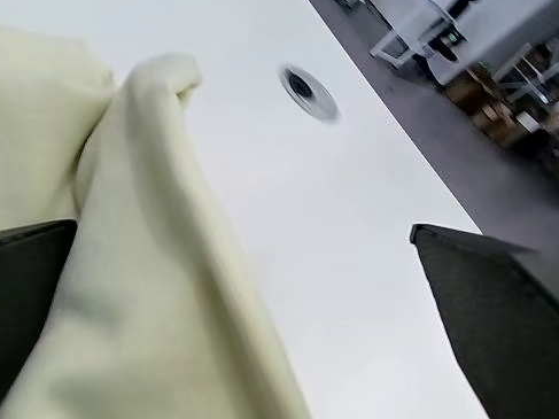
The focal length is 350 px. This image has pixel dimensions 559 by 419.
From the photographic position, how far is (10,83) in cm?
8.6

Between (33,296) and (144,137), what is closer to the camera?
(33,296)

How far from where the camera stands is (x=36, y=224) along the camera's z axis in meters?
0.072

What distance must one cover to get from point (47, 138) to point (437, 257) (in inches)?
4.14

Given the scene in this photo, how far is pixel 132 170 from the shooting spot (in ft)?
0.296

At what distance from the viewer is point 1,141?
0.080 metres

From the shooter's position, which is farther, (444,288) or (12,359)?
(444,288)

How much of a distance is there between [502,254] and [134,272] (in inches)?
2.98

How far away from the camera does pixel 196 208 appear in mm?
86

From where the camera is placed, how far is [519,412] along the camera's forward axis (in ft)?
0.205

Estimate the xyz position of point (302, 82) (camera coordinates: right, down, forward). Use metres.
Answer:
(0.016, -0.093, 0.257)

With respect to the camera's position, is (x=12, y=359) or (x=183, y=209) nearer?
(x=12, y=359)

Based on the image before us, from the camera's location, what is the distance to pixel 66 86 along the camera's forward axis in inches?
3.83

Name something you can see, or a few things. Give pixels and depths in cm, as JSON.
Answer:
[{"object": "cloth", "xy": [127, 270], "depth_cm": 7.8}]

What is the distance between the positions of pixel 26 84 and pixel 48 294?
0.059 meters

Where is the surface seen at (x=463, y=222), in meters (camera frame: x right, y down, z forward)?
(0.156, 0.011, 0.315)

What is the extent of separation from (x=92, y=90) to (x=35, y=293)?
6.6 cm

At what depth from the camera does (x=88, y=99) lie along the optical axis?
100 mm
